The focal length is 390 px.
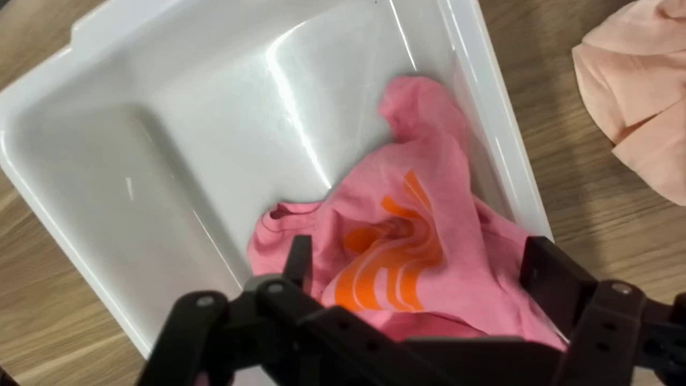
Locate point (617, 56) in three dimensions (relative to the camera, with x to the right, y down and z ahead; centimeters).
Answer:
(15.7, -8.0, 22.7)

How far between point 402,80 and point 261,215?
0.161 meters

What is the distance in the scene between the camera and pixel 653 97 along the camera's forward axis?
0.757 ft

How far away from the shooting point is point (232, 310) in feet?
0.369

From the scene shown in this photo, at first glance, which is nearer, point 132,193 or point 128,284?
point 128,284

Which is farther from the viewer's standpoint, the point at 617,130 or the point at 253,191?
the point at 253,191

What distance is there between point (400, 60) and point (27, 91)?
0.214 m

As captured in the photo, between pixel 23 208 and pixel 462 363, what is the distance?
452 mm

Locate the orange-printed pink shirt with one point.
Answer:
[461, 236]

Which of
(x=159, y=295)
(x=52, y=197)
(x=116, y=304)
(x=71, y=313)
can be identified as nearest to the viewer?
(x=52, y=197)

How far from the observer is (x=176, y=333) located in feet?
0.311

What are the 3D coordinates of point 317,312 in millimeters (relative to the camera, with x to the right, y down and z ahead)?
(-7, 29, 98)

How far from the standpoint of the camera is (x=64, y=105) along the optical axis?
0.773 ft

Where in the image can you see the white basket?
[203, 139]

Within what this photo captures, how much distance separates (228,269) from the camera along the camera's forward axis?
35.9 cm

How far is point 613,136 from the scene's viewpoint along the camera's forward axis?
25.4 centimetres

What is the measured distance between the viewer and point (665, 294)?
296 millimetres

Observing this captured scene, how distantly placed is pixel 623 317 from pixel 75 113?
298mm

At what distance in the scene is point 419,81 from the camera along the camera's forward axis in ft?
0.808
